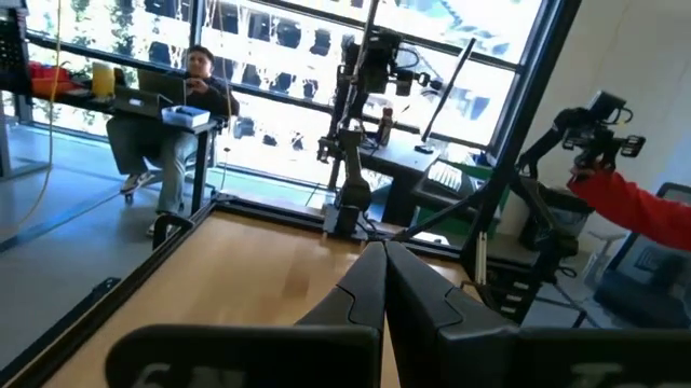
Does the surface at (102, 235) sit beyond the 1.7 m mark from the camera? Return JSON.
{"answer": true}

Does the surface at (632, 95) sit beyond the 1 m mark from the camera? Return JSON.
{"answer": true}

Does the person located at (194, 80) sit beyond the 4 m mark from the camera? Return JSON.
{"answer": false}

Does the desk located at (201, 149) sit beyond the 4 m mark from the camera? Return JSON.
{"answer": false}

